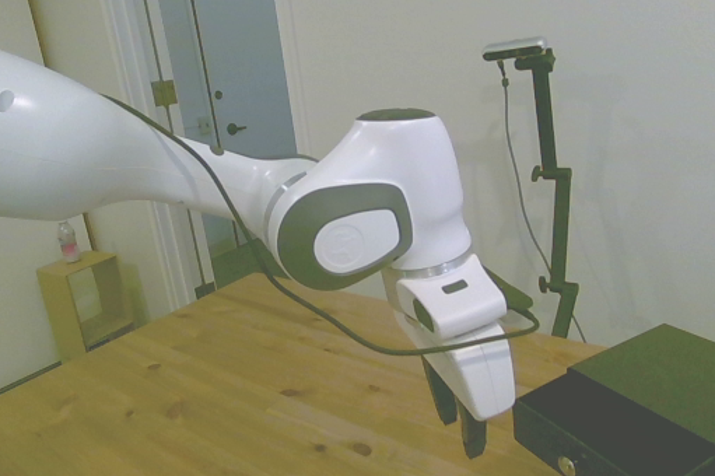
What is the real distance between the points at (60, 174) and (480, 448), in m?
0.44
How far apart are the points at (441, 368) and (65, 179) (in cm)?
35.1
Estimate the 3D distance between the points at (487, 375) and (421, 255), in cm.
10.8
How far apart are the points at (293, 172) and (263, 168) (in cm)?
5.0
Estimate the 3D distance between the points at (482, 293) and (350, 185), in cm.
14.0
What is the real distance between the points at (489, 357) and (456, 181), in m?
0.14
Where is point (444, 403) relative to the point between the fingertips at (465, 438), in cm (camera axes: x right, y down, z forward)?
-1.8, -2.9, 2.0
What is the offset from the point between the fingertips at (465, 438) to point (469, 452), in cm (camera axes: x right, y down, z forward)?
-0.6, -0.4, -4.2
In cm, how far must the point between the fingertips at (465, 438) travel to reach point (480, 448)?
4.6
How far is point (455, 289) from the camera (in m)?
0.46
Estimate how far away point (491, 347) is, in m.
0.44
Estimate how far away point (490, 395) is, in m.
0.44
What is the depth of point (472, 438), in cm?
51.6
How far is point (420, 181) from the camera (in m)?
0.44
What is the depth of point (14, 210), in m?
0.36
